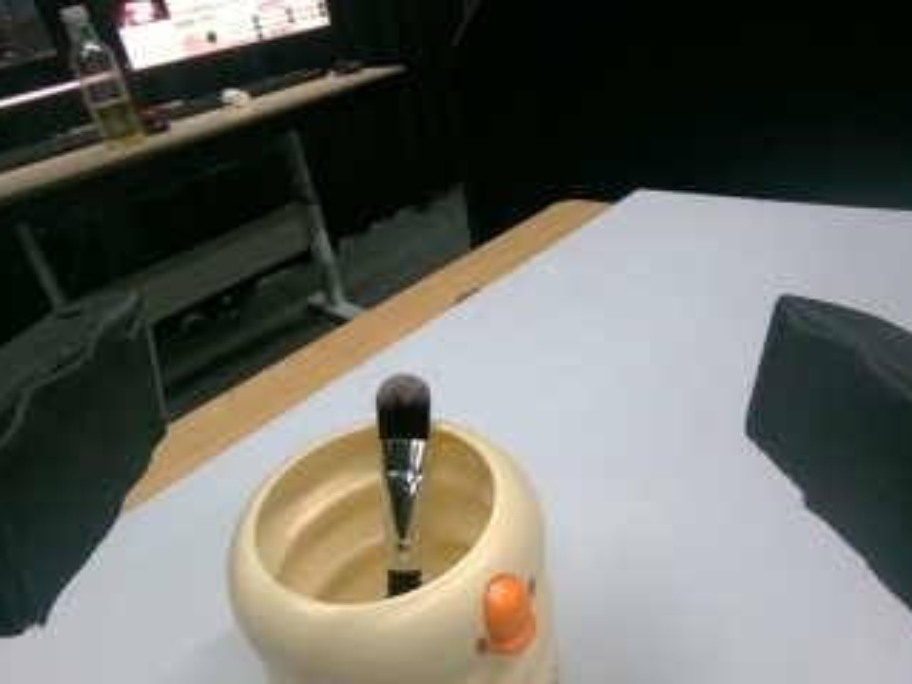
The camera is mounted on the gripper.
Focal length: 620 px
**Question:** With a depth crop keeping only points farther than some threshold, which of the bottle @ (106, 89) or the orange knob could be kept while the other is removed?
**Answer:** the bottle

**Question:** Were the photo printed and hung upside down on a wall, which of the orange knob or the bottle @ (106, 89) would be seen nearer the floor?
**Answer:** the bottle

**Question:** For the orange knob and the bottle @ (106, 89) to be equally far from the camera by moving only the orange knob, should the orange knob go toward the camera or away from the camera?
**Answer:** away from the camera

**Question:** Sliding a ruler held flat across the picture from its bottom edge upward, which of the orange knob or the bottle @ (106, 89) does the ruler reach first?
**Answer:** the orange knob

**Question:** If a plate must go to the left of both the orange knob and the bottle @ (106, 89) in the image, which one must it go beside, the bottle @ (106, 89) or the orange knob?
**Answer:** the bottle

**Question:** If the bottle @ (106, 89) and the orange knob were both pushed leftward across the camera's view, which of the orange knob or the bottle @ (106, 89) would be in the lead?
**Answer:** the bottle

